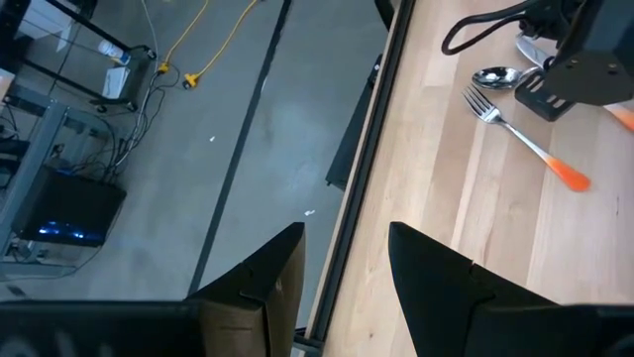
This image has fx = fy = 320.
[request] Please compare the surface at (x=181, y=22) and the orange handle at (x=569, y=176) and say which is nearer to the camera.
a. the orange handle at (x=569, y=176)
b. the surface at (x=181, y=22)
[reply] a
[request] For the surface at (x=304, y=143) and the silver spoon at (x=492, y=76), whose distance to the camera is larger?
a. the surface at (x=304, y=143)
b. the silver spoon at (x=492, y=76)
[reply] a
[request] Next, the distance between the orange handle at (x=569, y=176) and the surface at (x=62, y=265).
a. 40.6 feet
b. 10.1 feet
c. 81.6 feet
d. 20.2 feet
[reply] b
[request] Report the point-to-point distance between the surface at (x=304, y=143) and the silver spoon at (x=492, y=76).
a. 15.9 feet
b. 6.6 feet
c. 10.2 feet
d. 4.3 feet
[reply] d
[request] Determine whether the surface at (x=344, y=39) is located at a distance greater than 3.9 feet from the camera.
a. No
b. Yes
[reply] b
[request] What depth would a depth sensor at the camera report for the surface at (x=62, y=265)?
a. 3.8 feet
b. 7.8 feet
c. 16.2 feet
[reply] b
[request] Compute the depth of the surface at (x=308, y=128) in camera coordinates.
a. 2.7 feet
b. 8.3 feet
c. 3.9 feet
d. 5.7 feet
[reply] d
